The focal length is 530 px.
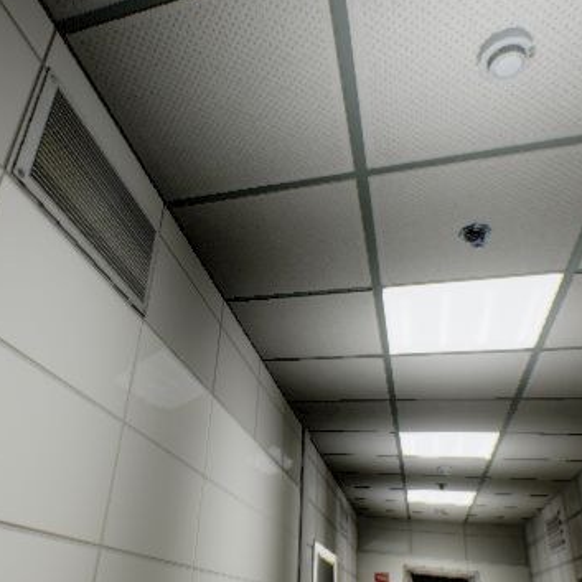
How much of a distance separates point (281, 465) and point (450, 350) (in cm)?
187

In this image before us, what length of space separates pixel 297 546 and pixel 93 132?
15.3 feet

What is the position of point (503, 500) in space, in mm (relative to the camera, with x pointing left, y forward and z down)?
(-3175, 8536, 3252)

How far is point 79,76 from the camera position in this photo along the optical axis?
6.77ft

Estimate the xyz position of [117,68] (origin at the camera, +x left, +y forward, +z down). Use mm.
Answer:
(691, 2062, -868)

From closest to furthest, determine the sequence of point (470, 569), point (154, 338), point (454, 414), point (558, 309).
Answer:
point (154, 338), point (558, 309), point (454, 414), point (470, 569)

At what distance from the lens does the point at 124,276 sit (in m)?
2.22

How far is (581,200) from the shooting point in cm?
272

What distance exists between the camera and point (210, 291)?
132 inches

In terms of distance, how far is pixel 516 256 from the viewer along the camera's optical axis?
10.2 ft

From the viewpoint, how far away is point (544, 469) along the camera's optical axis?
22.3 feet

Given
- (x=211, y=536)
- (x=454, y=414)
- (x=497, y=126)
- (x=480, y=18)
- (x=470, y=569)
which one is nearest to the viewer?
(x=480, y=18)

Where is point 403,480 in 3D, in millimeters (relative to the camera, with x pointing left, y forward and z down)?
(-1584, 7944, 2815)

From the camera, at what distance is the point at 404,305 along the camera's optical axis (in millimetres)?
3575

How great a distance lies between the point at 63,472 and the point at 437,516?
393 inches

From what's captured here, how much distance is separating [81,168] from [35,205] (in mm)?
325

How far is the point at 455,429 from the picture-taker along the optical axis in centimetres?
569

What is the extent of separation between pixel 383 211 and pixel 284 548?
3416 millimetres

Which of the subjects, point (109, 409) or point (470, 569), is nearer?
point (109, 409)

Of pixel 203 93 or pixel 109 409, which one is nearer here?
pixel 109 409

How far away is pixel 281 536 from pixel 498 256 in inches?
122

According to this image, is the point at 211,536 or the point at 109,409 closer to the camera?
the point at 109,409

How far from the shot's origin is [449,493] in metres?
8.42
